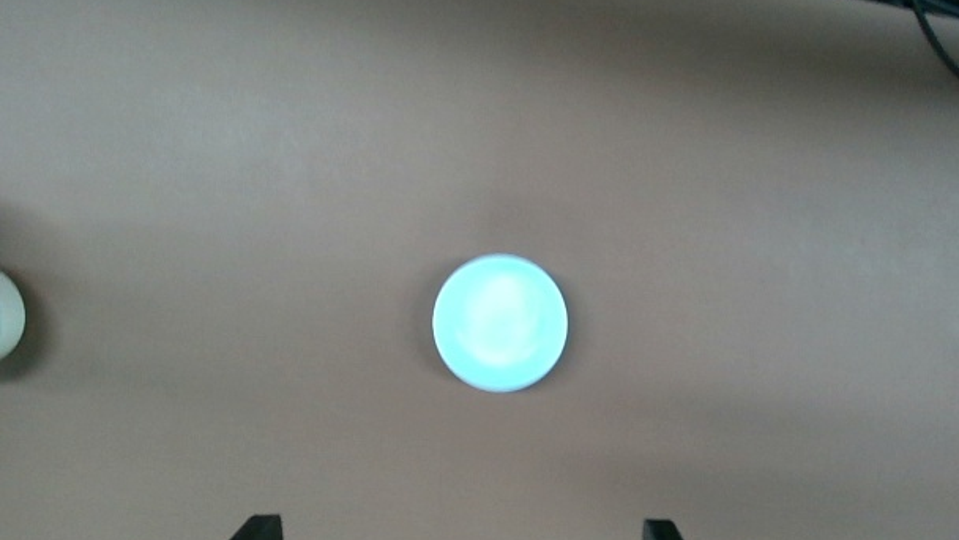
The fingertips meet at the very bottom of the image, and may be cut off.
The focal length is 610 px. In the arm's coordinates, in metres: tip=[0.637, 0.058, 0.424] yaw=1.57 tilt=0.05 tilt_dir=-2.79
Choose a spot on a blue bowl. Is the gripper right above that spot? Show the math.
Blue bowl: pixel (500, 322)
Spot straight below the gripper: (500, 340)
Gap right in the image: about 0.000 m
Gap up in the image: about 0.017 m
Image right, in the arm's axes = (cos(yaw), sin(yaw)) = (cos(1.57), sin(1.57)) = (0.001, 1.000)
Image up, in the arm's axes = (-sin(yaw), cos(yaw)) = (-1.000, 0.001)
Move = gap right * image right + gap up * image up = 0.000 * (0.001, 1.000) + 0.017 * (-1.000, 0.001) = (-0.017, 0.000) m
Goal = tip + move = (0.637, 0.058) + (-0.017, 0.000) = (0.620, 0.058) m
Distance to move = sqrt((-0.017)^2 + 0.000^2) = 0.017 m
Lined up (within 0.02 m)? 0.017 < 0.02, so yes
